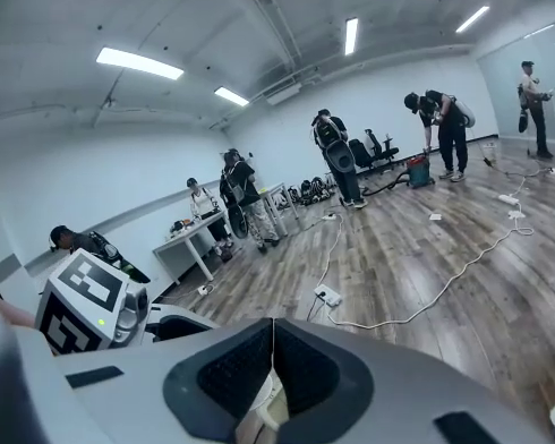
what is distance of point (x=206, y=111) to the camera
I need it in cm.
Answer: 397.5 cm.
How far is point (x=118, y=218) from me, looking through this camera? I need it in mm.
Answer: 2045 mm.
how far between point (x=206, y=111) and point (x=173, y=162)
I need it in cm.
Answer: 186.0 cm.
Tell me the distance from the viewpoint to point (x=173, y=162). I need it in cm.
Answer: 323.4 cm.
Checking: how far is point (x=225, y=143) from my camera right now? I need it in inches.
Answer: 202.7 in.
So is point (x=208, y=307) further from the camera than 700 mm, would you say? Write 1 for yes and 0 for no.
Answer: 1
